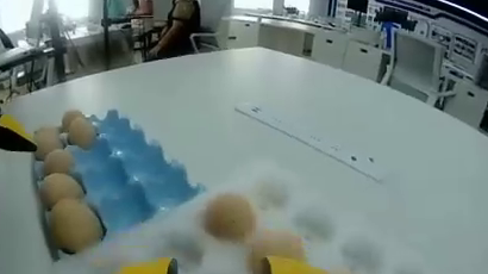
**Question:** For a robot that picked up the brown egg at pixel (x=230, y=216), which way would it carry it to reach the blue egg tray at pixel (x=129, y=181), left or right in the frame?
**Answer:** left

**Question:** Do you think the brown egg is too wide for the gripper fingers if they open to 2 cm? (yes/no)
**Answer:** yes

